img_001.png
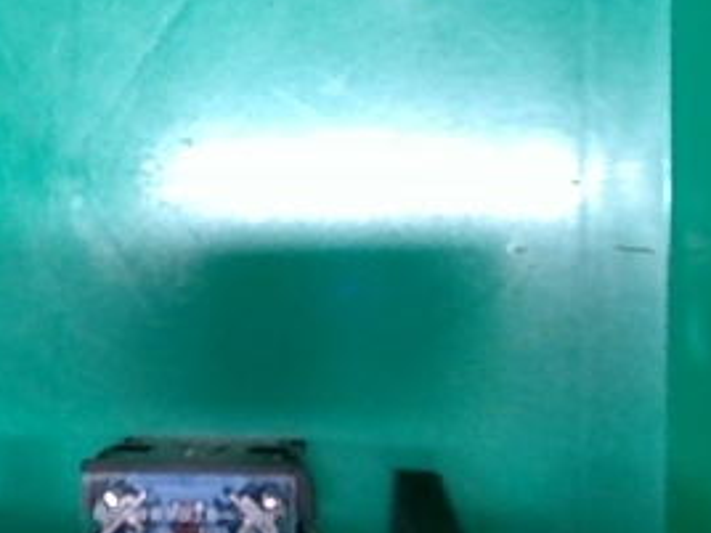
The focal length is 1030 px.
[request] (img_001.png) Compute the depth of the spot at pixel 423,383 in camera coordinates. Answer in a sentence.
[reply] The spot at pixel 423,383 sits 182 mm from the camera.
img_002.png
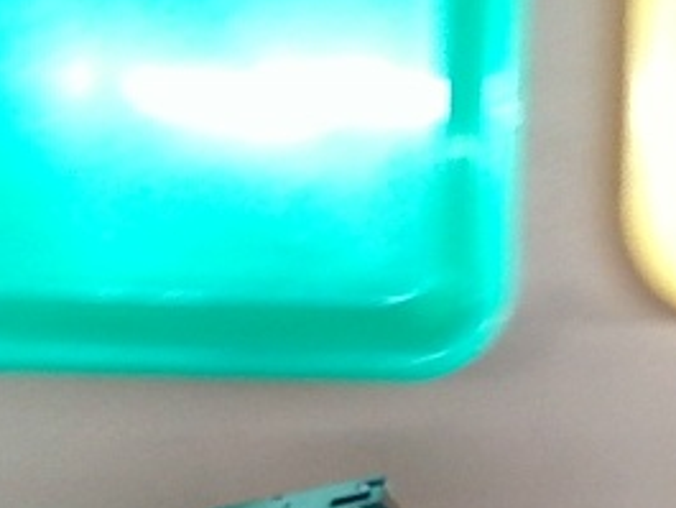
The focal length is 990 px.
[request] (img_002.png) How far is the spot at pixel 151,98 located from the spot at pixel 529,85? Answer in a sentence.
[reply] The vector from the spot at pixel 151,98 to the spot at pixel 529,85 has a length of 116 mm.
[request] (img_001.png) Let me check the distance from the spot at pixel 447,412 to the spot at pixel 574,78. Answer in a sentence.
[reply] A string stretched from the spot at pixel 447,412 to the spot at pixel 574,78 would measure 61 mm.
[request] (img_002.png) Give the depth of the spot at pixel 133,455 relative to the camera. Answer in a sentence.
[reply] The distance between the lens and the spot at pixel 133,455 is 315 mm.
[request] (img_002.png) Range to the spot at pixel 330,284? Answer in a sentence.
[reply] The range from the camera to the spot at pixel 330,284 is 311 mm.
